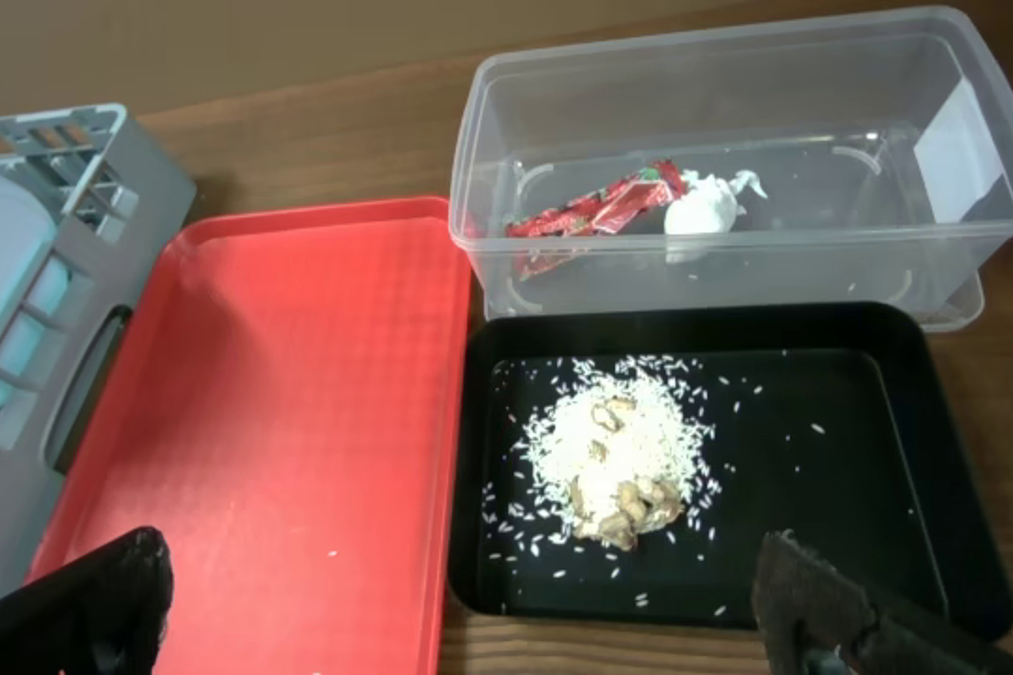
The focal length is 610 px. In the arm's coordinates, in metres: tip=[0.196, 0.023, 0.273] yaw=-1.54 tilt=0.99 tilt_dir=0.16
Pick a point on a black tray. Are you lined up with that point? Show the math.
Black tray: at (865, 486)
Spot straight below the gripper: (563, 665)
Gap right in the picture ≈ 0.179 m
Gap up in the picture ≈ 0.089 m
Picture right, in the arm's axes = (cos(yaw), sin(yaw)) = (cos(-1.54), sin(-1.54)) = (0.031, -1.000)
Picture up, in the arm's axes = (-sin(yaw), cos(yaw)) = (1.000, 0.031)
Move = gap right × picture right + gap up × picture up = 0.179 × (0.031, -1.000) + 0.089 × (1.000, 0.031) = (0.095, -0.176) m
Target = tip + move = (0.196, 0.023) + (0.095, -0.176) = (0.291, -0.153) m
Distance to move = √(0.095² + (-0.176)²) = 0.200 m
Lined up (within 0.02 m)? 0.200 ≥ 0.02, so no
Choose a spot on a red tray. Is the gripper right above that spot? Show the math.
Red tray: at (269, 447)
Spot straight below the gripper: (563, 665)
Gap right in the picture ≈ -0.201 m
Gap up in the picture ≈ 0.141 m
Picture right, in the arm's axes = (cos(yaw), sin(yaw)) = (cos(-1.54), sin(-1.54)) = (0.031, -1.000)
Picture up, in the arm's axes = (-sin(yaw), cos(yaw)) = (1.000, 0.031)
Move = gap right × picture right + gap up × picture up = -0.201 × (0.031, -1.000) + 0.141 × (1.000, 0.031) = (0.135, 0.205) m
Target = tip + move = (0.196, 0.023) + (0.135, 0.205) = (0.331, 0.228) m
Distance to move = √(0.135² + 0.205²) = 0.245 m
Lined up (within 0.02 m)? 0.245 ≥ 0.02, so no
